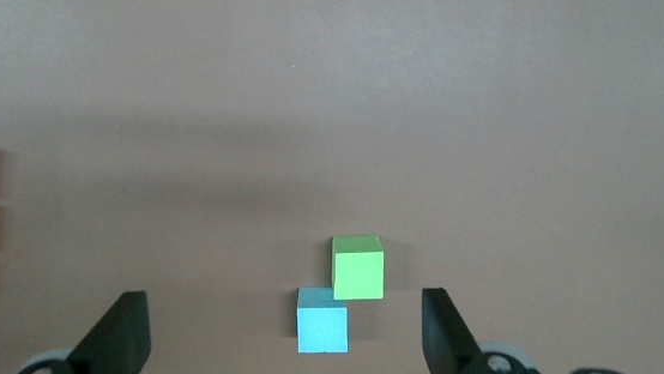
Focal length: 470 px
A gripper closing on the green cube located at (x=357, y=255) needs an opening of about 61 millimeters.
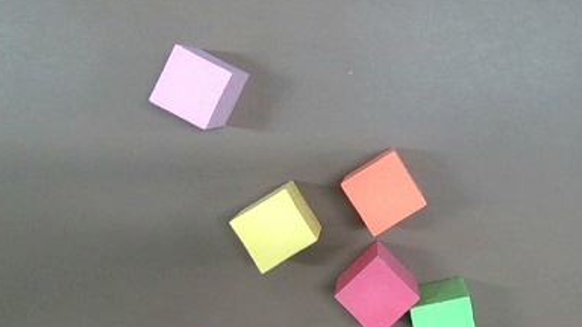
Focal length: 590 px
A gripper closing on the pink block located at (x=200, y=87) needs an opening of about 75 millimeters.
